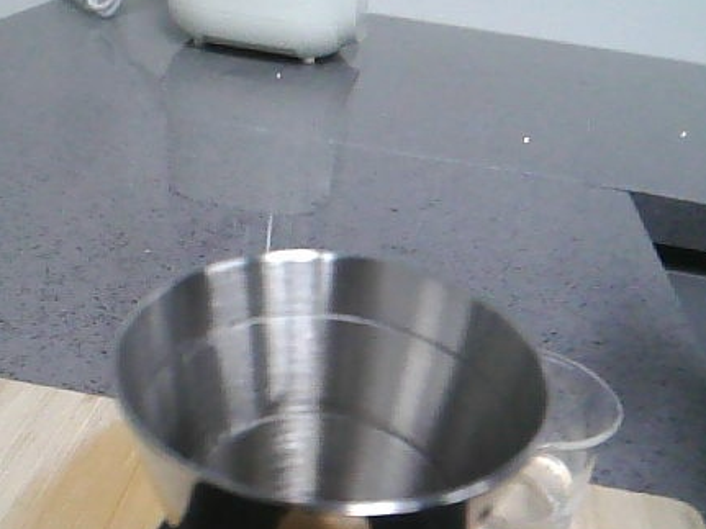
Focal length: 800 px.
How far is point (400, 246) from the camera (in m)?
0.506
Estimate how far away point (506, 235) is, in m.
0.543
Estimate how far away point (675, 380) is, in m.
0.405
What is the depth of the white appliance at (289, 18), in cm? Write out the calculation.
True span: about 20.4 cm
Edges: (171, 18), (362, 18)
Span in pixels = 362 - 171 = 191 px
Distance from the camera = focal length * true span / span in pixels = 800 * 20.4 / 191 = 85.4 cm
